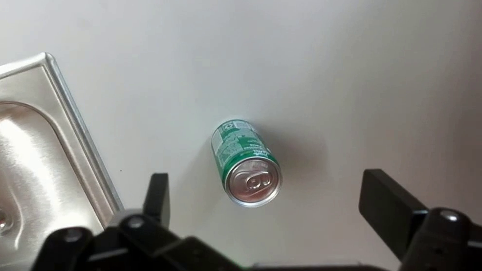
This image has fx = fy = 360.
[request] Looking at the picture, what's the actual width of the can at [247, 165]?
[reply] Around 5.2cm, I'd say.
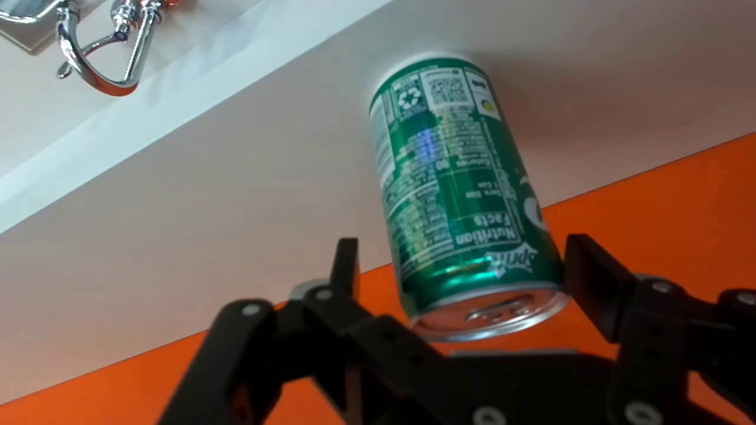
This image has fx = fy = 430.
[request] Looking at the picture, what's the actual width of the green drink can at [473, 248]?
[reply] Around 5.4cm, I'd say.
